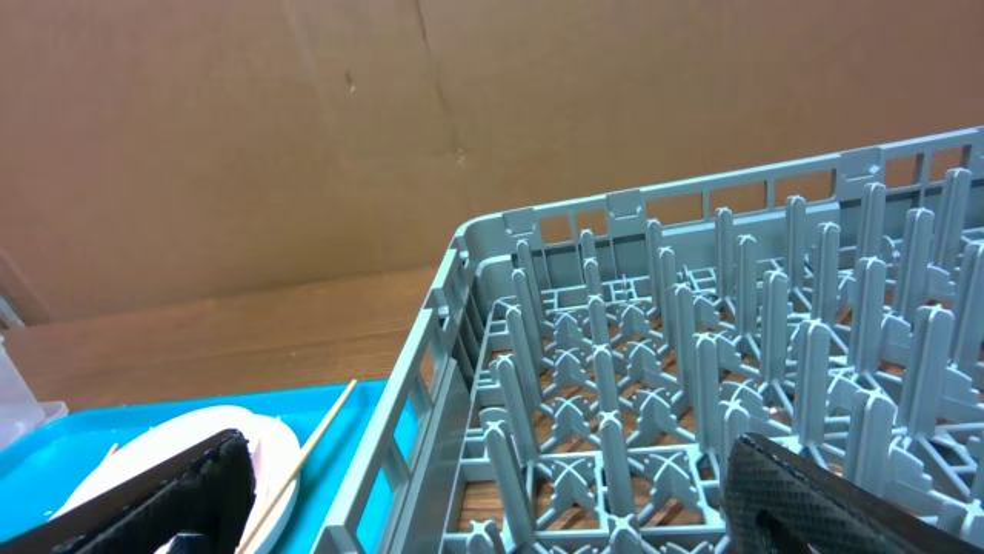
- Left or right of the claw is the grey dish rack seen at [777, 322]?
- Right
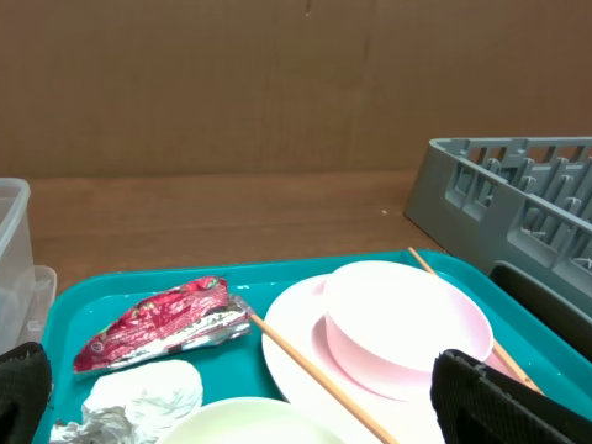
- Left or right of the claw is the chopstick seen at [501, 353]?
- Right
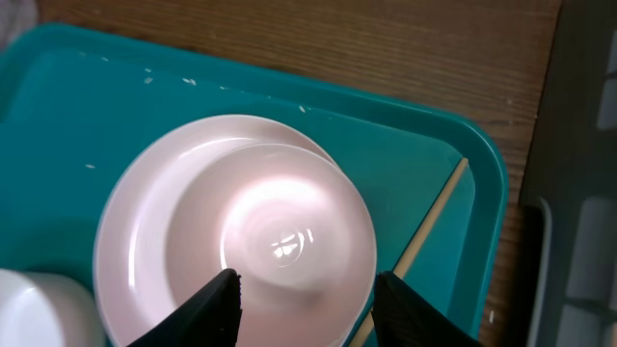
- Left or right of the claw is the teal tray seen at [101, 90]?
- Left
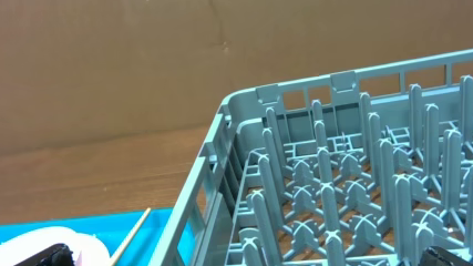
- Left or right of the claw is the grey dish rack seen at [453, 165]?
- Right
